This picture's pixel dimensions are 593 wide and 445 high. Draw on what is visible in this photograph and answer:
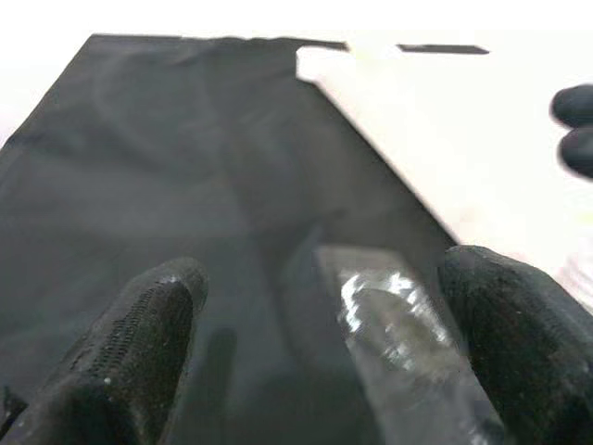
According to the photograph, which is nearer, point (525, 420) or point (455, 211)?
point (525, 420)

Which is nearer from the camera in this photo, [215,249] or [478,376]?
[478,376]

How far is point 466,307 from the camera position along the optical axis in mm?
87

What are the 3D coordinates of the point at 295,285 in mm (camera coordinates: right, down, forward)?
(-2, 37, 218)

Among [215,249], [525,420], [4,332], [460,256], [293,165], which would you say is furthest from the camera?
[293,165]

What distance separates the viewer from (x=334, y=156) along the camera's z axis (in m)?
0.342

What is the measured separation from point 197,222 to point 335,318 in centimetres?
11.5

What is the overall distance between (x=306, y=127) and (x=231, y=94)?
0.110 meters

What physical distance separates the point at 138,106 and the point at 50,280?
235mm

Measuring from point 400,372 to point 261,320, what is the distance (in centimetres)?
7.4

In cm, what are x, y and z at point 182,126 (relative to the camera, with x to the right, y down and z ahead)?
(-11.1, -9.0, 36.0)

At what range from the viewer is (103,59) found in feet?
1.559

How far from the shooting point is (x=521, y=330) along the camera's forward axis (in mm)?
68

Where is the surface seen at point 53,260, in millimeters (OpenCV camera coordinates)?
(-142, 24, 216)

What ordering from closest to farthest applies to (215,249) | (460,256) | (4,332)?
1. (460,256)
2. (4,332)
3. (215,249)

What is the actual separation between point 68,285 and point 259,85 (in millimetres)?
331

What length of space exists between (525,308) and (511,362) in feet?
0.036

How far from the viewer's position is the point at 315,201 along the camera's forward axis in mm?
287

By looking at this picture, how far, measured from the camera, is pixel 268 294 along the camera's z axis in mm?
212

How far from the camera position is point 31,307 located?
0.192 meters

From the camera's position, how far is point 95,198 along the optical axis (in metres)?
0.264

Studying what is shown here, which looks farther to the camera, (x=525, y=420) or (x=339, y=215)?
(x=339, y=215)

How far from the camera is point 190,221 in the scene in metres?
0.256
